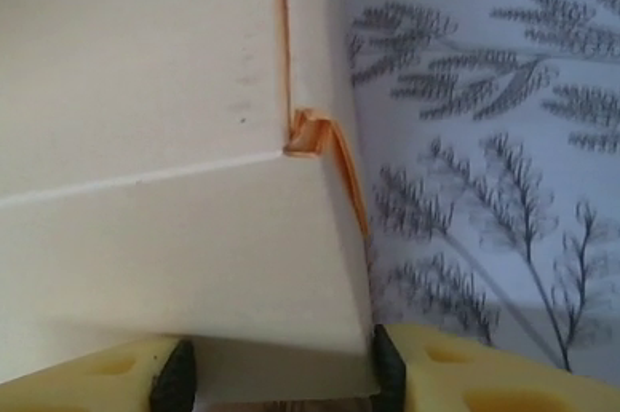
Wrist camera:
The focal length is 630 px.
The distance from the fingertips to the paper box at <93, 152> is 4.2 cm.
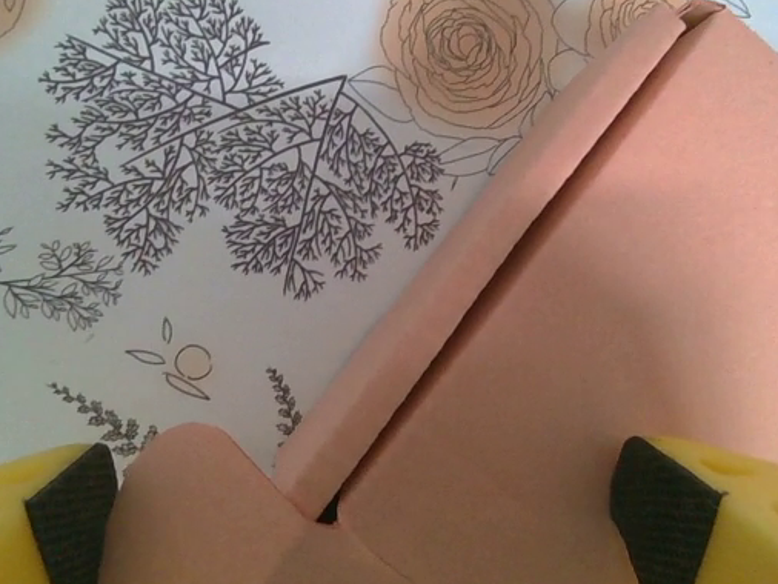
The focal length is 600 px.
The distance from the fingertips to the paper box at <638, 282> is 5.2 cm.
